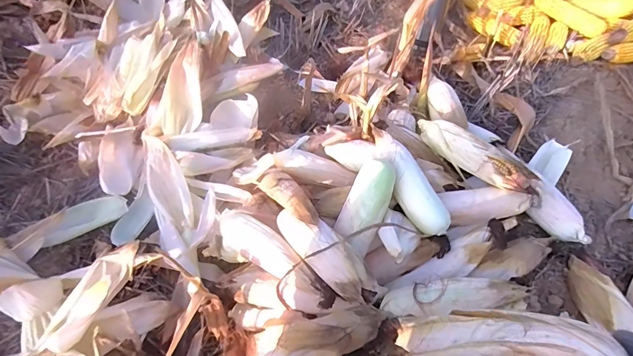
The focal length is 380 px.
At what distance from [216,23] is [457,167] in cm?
69.3

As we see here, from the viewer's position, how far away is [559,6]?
3.845 feet

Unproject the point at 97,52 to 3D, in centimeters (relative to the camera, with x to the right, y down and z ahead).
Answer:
(-52.0, -30.0, 91.3)

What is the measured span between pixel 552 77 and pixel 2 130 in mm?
1436

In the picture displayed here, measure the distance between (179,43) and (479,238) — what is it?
0.77 metres

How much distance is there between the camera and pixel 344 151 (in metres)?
0.79

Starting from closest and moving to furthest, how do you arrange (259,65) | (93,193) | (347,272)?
(347,272) → (93,193) → (259,65)

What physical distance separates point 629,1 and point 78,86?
159.8 centimetres

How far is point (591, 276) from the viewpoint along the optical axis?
660mm

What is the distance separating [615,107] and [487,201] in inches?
23.68

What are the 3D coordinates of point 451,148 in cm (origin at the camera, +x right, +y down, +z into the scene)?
(26.6, -5.8, 75.3)

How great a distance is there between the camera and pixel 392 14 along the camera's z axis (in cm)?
130.0

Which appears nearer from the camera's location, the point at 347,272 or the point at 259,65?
the point at 347,272

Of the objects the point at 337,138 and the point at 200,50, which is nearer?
the point at 337,138

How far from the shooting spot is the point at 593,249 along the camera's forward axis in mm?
763

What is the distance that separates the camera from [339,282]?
0.55m

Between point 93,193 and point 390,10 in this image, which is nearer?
point 93,193

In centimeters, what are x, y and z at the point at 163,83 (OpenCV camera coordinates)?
(-36.3, -22.6, 91.3)

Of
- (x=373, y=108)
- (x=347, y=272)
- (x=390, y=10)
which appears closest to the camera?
(x=347, y=272)

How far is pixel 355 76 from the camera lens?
1052 millimetres

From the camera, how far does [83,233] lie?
79.6 centimetres

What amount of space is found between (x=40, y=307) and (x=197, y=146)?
1.352 feet

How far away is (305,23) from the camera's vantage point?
121.6 centimetres
